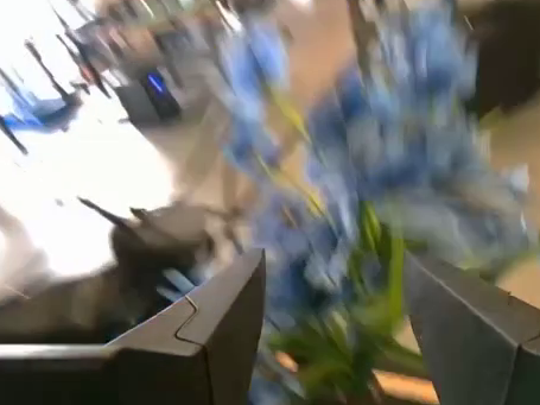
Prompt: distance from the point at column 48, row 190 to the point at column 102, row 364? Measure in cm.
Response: 366.2 centimetres

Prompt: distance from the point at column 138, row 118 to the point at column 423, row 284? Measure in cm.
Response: 380.1 centimetres

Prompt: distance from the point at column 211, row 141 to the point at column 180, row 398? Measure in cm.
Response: 303.5 centimetres

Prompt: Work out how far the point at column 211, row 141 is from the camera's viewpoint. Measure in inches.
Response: 118.8 inches

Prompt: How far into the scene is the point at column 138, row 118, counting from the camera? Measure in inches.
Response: 141.9 inches

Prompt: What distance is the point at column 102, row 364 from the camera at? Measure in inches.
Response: 1.4 inches

